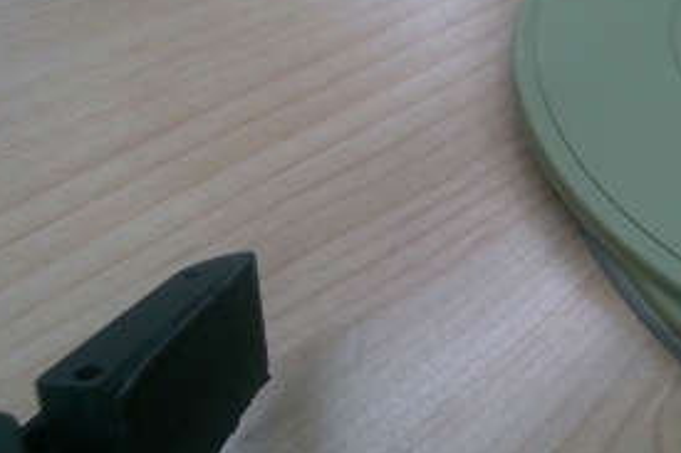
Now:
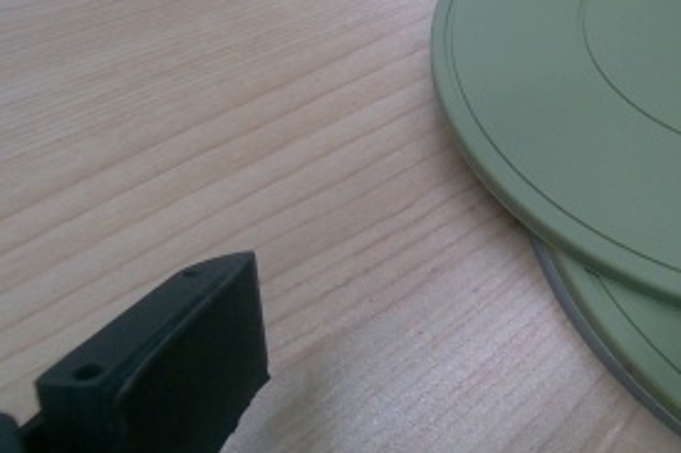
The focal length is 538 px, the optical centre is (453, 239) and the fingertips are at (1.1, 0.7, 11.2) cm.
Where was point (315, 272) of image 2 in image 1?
[360, 242]
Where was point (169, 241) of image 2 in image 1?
[212, 211]
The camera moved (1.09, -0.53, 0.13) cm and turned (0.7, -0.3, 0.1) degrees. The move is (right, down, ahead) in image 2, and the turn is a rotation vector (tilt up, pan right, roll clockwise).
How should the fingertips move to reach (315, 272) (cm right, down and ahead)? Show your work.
Match in image 1: (360, 242)
Lens distortion: small
With the camera's turn undone = (360, 242) rotated by (-0.7, 0.3, -0.1) degrees = (363, 249)
Parallax in x = 363 - 315 = 48 px
Pixels from centre = 363 - 453 = -90 px
Depth = (focal length × move right - pixels from centre × move ahead) / parallax = (538 × 1.09 - (-90) × 0.13) / 48 = (586.42 - (-11.7)) / 48 = 598.12 / 48 = 12.5 cm
Right of the camera = (x - centre x) × depth / focal length = (315 - 453) × 12.5 / 538 = -3.2 cm
Down from the camera = (y - centre y) × depth / focal length = (272 - 239) × 12.5 / 538 = 0.8 cm
From the fingertips = (right, down, depth) - fingertips = (-3.2, 0.8, 12.5) - (1.1, 0.7, 11.2) = (-4.3, 0.1, 1.3) cm
Between the fingers? maybe
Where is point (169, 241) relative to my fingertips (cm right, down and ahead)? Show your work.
Match in image 1: (212, 211)
Lens distortion: small
With the camera's turn undone = (212, 211) rotated by (-0.7, 0.3, -0.1) degrees = (215, 218)
Parallax in x = 215 - 169 = 46 px
Pixels from centre = 215 - 453 = -238 px
Depth = (focal length × move right - pixels from centre × move ahead) / parallax = (538 × 1.09 - (-238) × 0.13) / 46 = (586.42 - (-30.94)) / 46 = 617.36 / 46 = 13.4 cm
Right of the camera = (x - centre x) × depth / focal length = (169 - 453) × 13.4 / 538 = -7.1 cm
Down from the camera = (y - centre y) × depth / focal length = (241 - 239) × 13.4 / 538 = 0.0 cm
From the fingertips = (right, down, depth) - fingertips = (-7.1, 0.0, 13.4) - (1.1, 0.7, 11.2) = (-8.2, -0.7, 2.2) cm
Between the fingers? no
